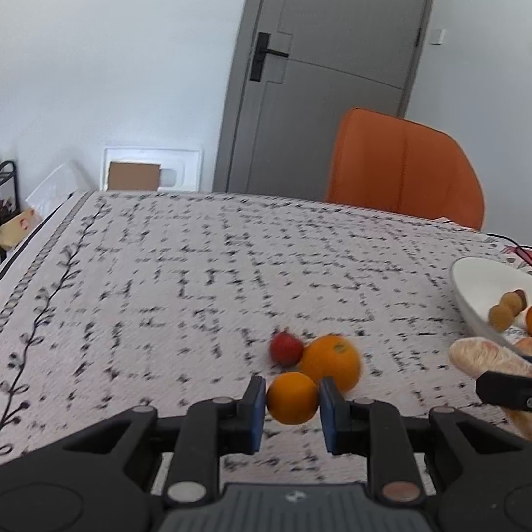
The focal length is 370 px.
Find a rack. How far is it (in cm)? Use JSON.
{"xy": [7, 171], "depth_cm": 123.9}
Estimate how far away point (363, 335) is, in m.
0.285
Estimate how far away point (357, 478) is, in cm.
17.6
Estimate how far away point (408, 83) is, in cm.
155.1
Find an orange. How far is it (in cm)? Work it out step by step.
Position in the image: (329, 355)
Edge pixels: (304, 350), (360, 371)
Size in the image = sqrt((360 - 304)^2 + (371 - 350)^2) = 60 px
Real size ≈ 3.6 cm
Distance from the camera = focal length * real size / size in the image = 370 * 3.6 / 60 = 22.2 cm
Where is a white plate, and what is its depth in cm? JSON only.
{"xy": [479, 282], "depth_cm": 36.9}
